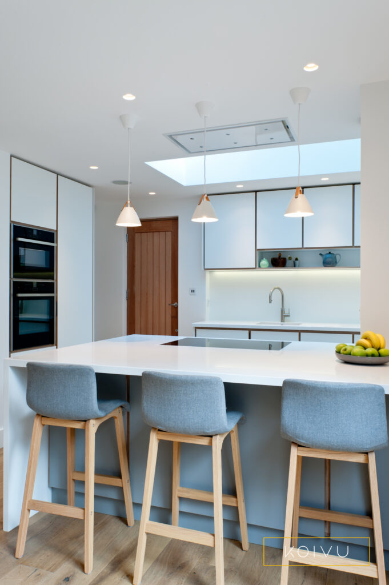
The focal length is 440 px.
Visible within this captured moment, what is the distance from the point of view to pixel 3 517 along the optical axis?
2.37m

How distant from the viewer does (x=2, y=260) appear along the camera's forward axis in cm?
375

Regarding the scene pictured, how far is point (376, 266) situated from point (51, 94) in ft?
7.36

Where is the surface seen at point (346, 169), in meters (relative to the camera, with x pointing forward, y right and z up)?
(4.26, 1.48, 1.20)

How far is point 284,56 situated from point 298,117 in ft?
2.34

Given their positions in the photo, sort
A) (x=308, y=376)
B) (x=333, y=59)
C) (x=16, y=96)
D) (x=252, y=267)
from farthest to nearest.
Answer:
(x=252, y=267), (x=16, y=96), (x=333, y=59), (x=308, y=376)

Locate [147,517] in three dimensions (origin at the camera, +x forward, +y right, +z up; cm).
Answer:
(192, -21, -99)

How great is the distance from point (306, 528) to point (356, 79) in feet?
7.98

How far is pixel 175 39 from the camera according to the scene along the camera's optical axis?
2.11 metres

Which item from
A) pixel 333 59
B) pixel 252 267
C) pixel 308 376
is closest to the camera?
pixel 308 376

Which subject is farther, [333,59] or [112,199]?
[112,199]

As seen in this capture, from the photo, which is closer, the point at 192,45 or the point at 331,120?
the point at 192,45

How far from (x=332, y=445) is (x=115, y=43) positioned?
2.08 m

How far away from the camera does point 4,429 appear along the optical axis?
241 cm

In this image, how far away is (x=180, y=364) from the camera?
220 centimetres

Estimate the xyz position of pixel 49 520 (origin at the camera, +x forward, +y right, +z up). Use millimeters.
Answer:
(2506, -831, -1313)

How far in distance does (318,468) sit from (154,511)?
0.96m

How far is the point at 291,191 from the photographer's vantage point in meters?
4.91

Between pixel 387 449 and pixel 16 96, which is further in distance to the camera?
pixel 16 96

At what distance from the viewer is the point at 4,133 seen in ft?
11.0

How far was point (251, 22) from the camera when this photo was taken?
1.97 metres

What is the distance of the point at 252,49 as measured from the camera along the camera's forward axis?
7.20 feet

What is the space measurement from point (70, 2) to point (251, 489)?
2403 mm
